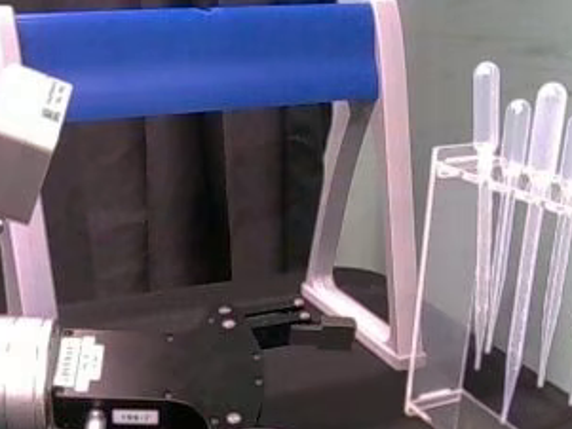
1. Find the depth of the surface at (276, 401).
53.2 centimetres.
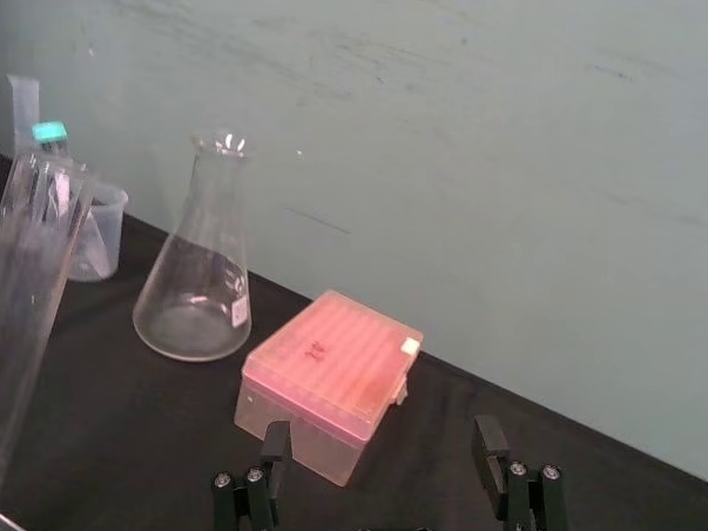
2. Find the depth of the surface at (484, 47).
56.1 centimetres.
